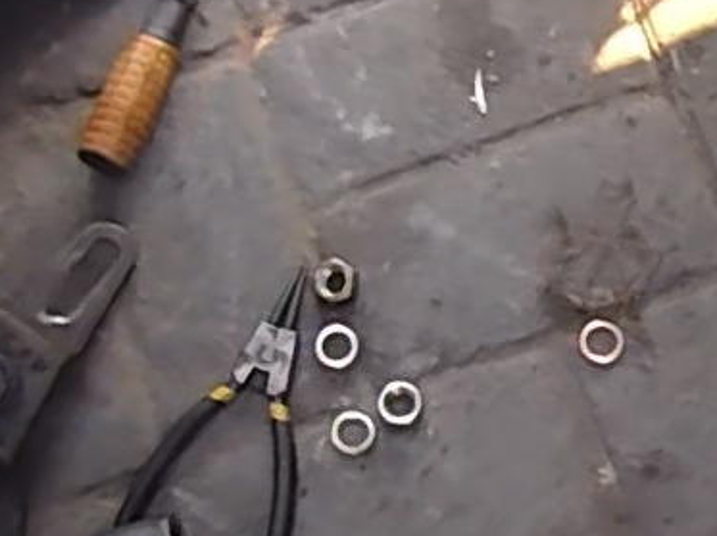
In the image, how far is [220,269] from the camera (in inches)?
23.43

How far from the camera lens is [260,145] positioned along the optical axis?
0.61m

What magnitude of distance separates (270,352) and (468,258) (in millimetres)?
107

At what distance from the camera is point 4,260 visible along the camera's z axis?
1.986ft

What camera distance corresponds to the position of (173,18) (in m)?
0.61

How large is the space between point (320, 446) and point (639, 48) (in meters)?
0.26

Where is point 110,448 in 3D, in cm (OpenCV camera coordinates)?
(-11.9, 8.7, 58.6)

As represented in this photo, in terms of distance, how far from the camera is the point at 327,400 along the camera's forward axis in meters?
0.58

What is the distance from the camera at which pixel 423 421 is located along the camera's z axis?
1.872 feet

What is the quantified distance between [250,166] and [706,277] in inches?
9.23

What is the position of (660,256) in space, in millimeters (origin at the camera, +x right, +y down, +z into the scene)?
(149, -6, 578)

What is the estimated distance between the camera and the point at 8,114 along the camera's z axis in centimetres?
62.3

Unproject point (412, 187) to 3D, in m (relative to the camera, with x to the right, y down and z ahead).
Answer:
(0.027, -0.041, 0.596)

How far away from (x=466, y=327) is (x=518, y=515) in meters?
0.09

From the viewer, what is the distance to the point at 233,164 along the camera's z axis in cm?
60.7

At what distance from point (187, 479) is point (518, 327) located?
0.17 metres

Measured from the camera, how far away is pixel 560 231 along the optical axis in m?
0.58
